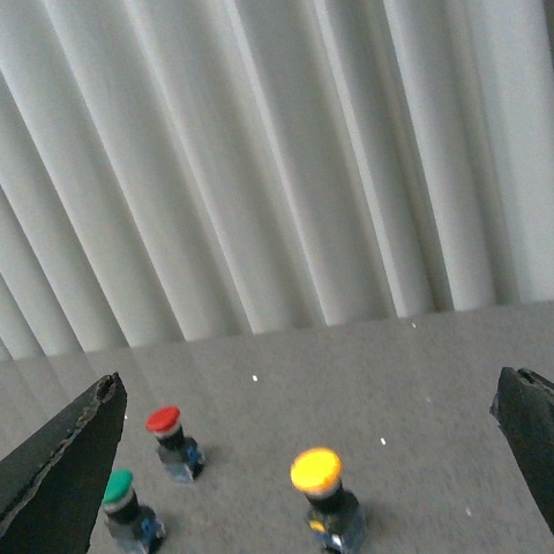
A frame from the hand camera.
A gripper closing on the yellow button located at (316, 468) needs an opening of about 1.4 in.
The yellow button located at (316, 468) appears at a camera distance of 13.0 in.
